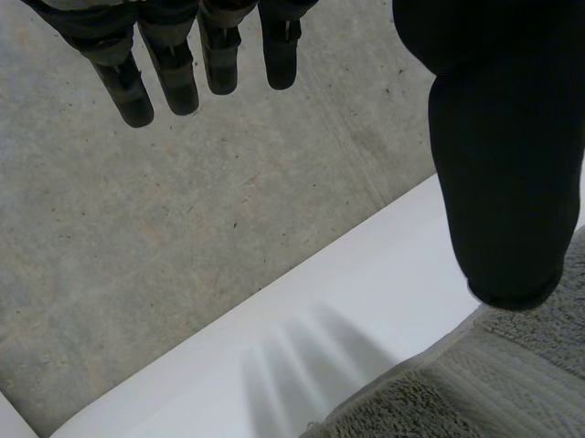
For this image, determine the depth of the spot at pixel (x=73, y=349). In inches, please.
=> Estimated at 18.6 in.
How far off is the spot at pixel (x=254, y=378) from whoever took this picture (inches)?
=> 11.5 in.
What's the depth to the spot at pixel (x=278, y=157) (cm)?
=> Roughly 52.3 cm from the viewpoint.
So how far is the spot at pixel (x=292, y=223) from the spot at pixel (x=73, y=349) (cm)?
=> About 34.1 cm.
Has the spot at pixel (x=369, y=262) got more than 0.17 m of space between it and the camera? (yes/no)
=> Yes.
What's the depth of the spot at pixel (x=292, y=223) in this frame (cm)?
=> The spot at pixel (x=292, y=223) sits about 53.2 cm away.
